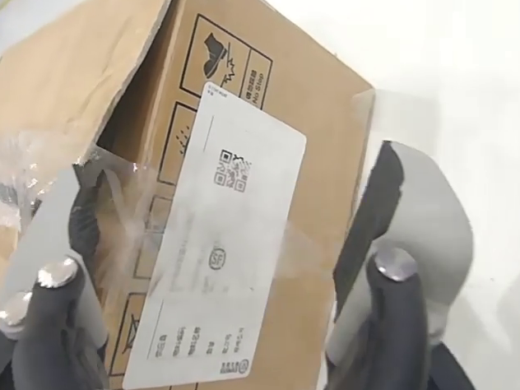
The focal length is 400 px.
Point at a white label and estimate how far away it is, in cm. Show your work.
Location: (215, 241)
Endpoints: (184, 385), (259, 109)
Apparent span = √((259 - 184)² + (385 - 109)²) = 286 px
True span ≈ 13.2 cm
Depth = focal length · true span / apparent span = 400 · 13.2 / 286 = 18.5 cm
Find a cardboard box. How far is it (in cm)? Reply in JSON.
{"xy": [69, 95], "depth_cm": 17.6}
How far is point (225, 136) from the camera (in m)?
0.181
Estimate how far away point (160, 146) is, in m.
0.160
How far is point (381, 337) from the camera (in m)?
0.071
